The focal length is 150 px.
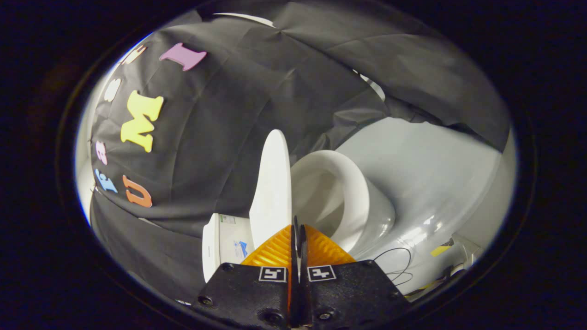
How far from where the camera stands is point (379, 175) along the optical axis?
1.924ft

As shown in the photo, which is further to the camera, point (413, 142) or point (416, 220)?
point (413, 142)

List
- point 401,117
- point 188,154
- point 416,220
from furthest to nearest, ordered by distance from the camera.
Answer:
point 188,154, point 401,117, point 416,220

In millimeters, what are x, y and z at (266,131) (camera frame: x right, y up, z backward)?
(-174, 244, -909)

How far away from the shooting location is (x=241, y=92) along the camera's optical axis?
70.5 cm

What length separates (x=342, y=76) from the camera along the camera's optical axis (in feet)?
2.20

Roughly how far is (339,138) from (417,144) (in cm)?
58.1

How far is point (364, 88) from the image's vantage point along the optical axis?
72.8 centimetres

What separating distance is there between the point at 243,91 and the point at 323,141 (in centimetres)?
68.3

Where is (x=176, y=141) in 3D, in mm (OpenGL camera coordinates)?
(-717, 167, -680)

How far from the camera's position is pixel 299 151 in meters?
1.10

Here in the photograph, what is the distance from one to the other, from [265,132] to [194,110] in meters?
0.48

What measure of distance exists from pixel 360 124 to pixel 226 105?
0.83m

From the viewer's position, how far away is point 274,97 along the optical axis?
2.596 ft

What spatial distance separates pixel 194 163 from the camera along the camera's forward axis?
2.685 feet

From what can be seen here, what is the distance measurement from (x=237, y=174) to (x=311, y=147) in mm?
587

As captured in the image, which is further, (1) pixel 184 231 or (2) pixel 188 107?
(1) pixel 184 231

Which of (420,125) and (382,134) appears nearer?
(420,125)

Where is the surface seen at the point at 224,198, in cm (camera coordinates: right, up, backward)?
(-55.7, -30.8, -107.8)

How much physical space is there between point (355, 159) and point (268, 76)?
0.72m

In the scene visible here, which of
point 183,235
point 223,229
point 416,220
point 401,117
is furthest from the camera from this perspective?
point 183,235

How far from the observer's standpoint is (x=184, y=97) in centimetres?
56.1

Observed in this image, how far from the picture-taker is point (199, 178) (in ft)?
2.93
